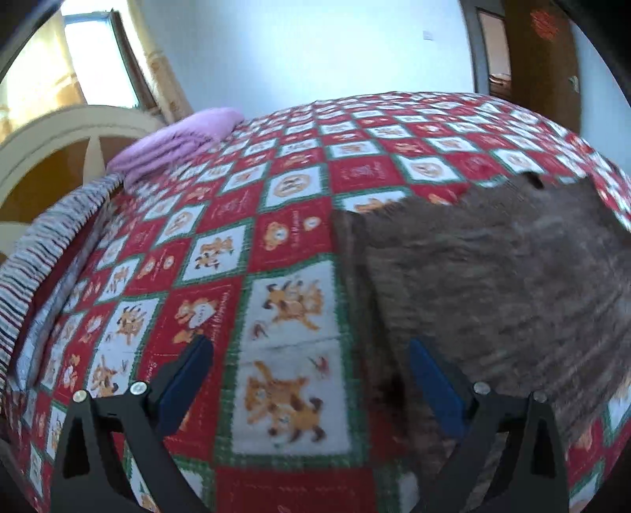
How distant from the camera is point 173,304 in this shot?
219 mm

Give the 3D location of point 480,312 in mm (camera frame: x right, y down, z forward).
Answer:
(113, 29, 128)

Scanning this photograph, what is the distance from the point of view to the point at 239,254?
0.25m

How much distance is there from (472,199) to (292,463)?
0.29 meters

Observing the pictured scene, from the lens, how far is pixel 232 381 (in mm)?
148

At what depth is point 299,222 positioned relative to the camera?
0.26 m

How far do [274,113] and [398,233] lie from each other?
3.531ft

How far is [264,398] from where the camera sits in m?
0.14

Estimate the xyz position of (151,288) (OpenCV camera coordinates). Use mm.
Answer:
(-190, 24, 248)

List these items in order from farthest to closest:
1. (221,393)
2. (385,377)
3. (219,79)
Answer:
(219,79)
(221,393)
(385,377)

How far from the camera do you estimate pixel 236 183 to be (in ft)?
1.26

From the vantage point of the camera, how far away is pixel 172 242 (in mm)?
307

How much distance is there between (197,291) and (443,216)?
0.25 metres

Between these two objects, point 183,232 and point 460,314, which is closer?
point 460,314

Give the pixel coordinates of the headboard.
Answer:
(59,134)

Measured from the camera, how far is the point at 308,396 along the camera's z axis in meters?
0.13

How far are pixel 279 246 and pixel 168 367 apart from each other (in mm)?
176

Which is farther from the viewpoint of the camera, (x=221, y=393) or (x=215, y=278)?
(x=215, y=278)
